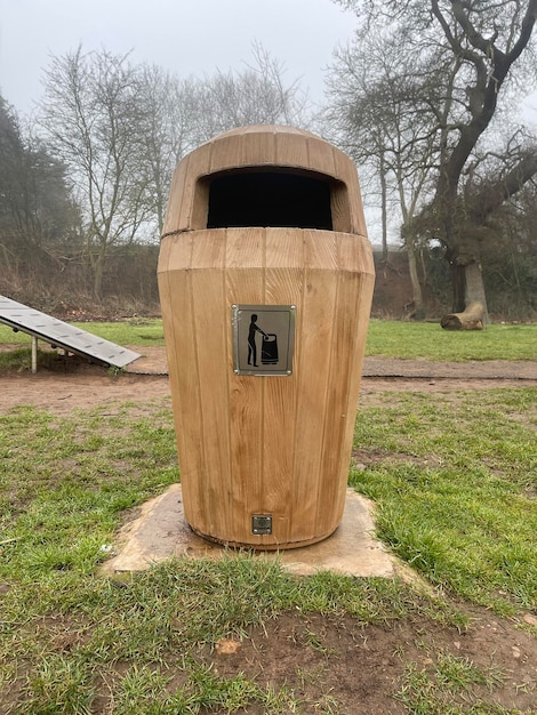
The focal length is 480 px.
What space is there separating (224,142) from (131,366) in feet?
19.2

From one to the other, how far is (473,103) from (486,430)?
50.7ft

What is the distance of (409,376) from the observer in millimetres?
6297

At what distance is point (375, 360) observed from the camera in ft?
26.2

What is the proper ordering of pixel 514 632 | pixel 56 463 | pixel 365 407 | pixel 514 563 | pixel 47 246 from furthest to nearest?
pixel 47 246, pixel 365 407, pixel 56 463, pixel 514 563, pixel 514 632

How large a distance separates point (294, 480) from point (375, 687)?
2.34 feet

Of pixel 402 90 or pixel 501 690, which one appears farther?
pixel 402 90

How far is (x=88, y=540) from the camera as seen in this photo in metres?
1.99

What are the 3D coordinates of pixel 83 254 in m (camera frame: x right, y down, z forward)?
(-7.66, -4.29, 19.75)

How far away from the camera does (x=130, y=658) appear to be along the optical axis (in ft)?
4.48

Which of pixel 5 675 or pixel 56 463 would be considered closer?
pixel 5 675

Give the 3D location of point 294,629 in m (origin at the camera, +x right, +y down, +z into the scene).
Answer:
(0.08, 0.85, 1.49)

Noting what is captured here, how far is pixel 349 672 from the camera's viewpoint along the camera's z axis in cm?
136

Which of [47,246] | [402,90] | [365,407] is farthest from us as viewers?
[47,246]

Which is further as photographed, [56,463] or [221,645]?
[56,463]

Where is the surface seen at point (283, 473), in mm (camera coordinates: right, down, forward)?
(59, 446, 1829)

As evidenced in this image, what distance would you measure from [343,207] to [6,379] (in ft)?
18.9

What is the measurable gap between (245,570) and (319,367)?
779mm

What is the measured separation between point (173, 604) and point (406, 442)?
99.2 inches

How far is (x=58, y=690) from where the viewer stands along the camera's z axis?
4.10 ft

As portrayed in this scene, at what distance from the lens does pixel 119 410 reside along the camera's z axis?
184 inches

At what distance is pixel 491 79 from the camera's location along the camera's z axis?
14867 mm

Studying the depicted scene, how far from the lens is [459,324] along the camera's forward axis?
1359 centimetres
